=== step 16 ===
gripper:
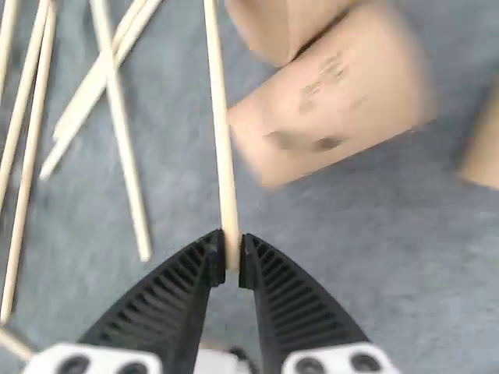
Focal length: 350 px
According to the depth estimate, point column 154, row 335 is 8.1 centimeters from the camera.
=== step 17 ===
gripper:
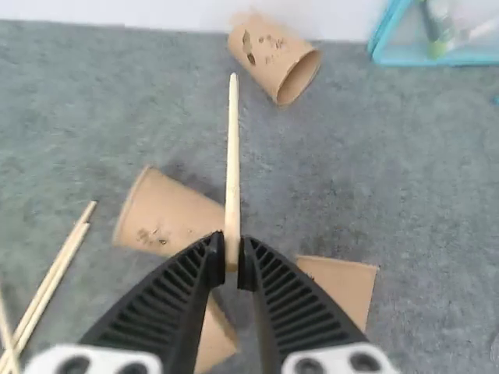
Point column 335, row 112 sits 42.1 centimeters from the camera.
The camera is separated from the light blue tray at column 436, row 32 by 43.6 centimeters.
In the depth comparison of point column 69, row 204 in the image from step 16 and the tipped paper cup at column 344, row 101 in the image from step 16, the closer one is the tipped paper cup at column 344, row 101 in the image from step 16.
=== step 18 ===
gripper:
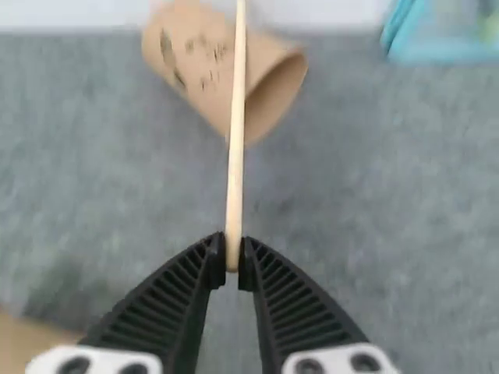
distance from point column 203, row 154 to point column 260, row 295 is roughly 15.4 centimeters
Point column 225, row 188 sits 23.4 centimeters from the camera.
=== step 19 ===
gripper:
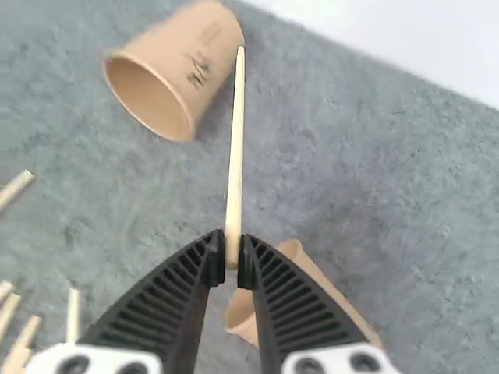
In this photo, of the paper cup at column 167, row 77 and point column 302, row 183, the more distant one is point column 302, row 183.
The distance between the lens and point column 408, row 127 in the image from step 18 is 27.4 centimeters.
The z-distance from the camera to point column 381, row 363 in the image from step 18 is 7.5 centimeters.
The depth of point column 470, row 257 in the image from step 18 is 24.8 centimeters.
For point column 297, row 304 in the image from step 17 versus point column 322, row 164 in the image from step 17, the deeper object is point column 322, row 164 in the image from step 17.
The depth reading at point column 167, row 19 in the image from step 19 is 30.6 centimeters.
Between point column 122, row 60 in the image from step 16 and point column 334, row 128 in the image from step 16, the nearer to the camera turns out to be point column 334, row 128 in the image from step 16.
